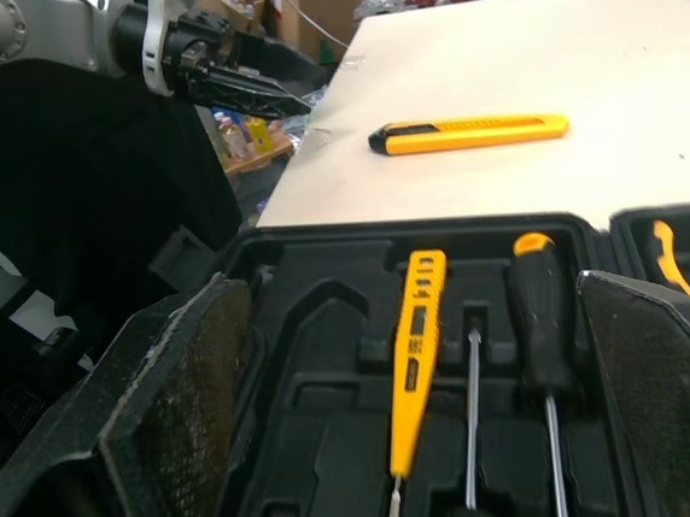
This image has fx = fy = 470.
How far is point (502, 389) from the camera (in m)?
0.182
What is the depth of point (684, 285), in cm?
18.4
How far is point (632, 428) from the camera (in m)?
0.081
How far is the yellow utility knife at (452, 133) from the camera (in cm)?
32.6
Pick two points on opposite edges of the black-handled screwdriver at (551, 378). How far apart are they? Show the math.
True size ~ 1.7 cm
Edge pixels: (524, 382), (572, 376)
Size in pixels = sqrt((572 - 524)**2 + (382 - 376)**2) = 48 px
